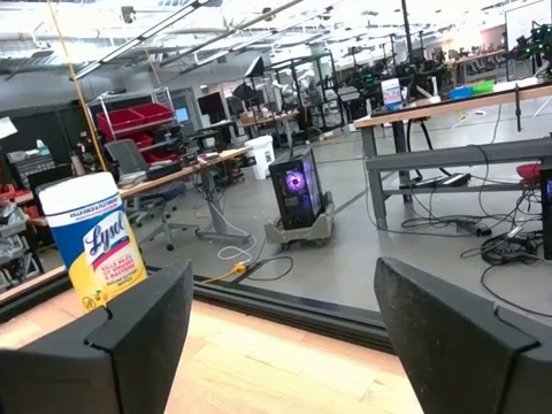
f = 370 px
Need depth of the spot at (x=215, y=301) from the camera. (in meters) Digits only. 0.52
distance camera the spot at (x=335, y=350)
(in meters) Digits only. 0.38
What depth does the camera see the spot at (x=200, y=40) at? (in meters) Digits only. 4.75
